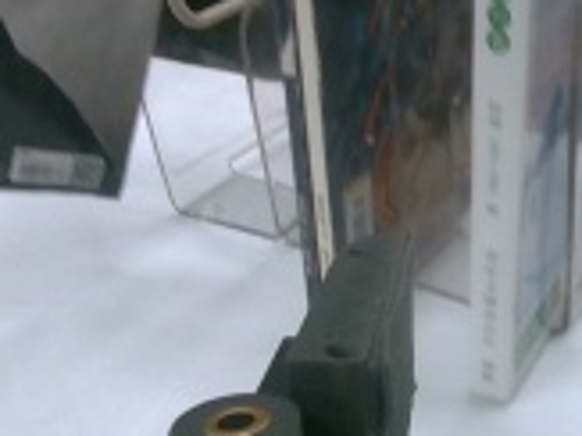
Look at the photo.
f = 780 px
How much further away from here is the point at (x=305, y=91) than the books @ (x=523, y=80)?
about 65 mm
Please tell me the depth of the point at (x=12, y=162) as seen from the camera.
about 346 mm
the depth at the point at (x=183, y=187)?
about 480 mm
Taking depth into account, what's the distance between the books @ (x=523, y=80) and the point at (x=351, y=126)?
about 94 mm
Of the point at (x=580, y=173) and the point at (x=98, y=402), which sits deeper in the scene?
the point at (x=98, y=402)
